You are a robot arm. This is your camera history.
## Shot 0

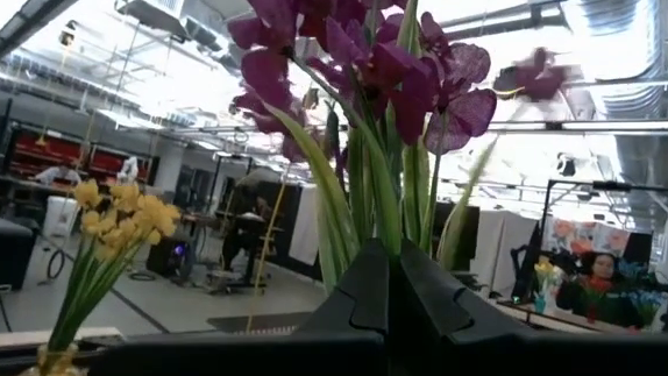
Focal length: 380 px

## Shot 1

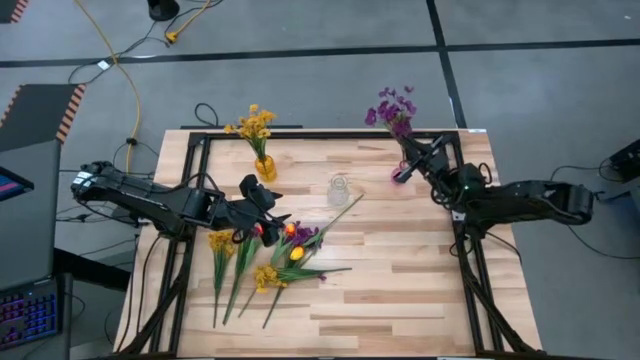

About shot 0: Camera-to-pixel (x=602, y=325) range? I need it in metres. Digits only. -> 2.39
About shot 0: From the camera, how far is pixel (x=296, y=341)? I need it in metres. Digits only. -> 0.04
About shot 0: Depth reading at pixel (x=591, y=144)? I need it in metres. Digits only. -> 3.87
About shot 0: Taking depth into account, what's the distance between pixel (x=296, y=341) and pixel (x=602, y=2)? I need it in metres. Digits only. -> 3.23
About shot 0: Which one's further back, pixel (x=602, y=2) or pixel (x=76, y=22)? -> pixel (x=76, y=22)
